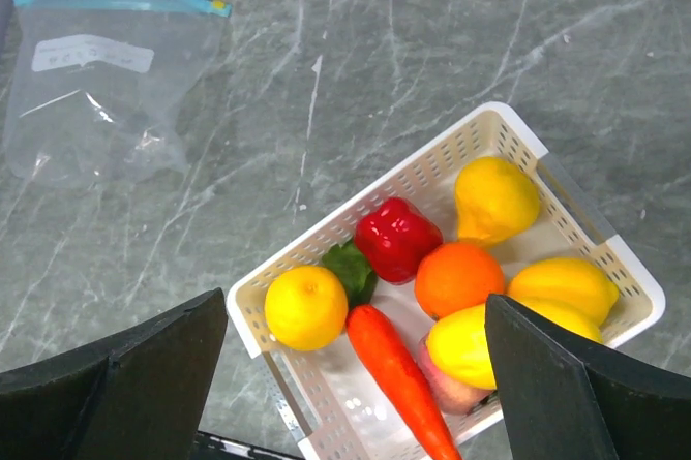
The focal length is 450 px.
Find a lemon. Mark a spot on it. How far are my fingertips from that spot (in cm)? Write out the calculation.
Where the fingertips would meet: at (354, 302), depth ≈ 14.9 cm
Lemon: at (307, 304), depth ≈ 38.3 cm
Forward = object depth - fingertip depth = 38.3 - 14.9 = 23.4 cm
Right of the fingertips ≈ -4.9 cm
Down from the fingertips ≈ 3.1 cm
Straight-line distance = √(forward² + right² + down²) = √(23.4² + (-4.9)² + 3.1²) = 24.1 cm
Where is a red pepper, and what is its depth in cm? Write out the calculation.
Pixel: (398, 237)
Edge pixels: (368, 215), (419, 262)
Span in the image = √((419 - 368)² + (262 - 215)²) = 69 px
True span ≈ 5.9 cm
Distance from the camera = focal length · true span / span in the image = 450 · 5.9 / 69 = 38.5 cm
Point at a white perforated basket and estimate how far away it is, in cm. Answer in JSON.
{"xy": [359, 447], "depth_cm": 42.7}
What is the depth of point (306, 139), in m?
0.497
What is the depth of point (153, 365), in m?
0.101
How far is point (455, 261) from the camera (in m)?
0.368
